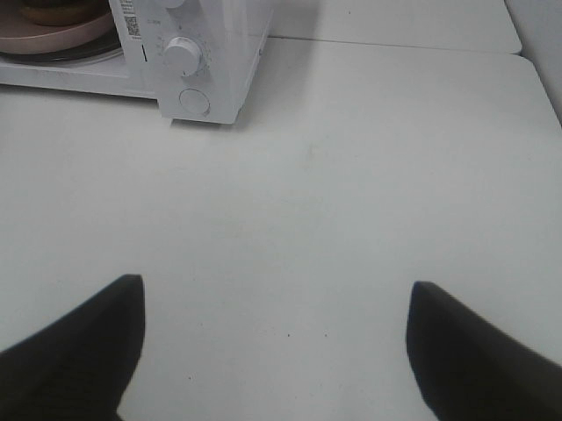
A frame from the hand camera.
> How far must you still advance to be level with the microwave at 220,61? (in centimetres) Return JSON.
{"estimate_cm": 38.8}
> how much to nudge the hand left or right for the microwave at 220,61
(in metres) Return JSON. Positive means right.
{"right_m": -0.057}
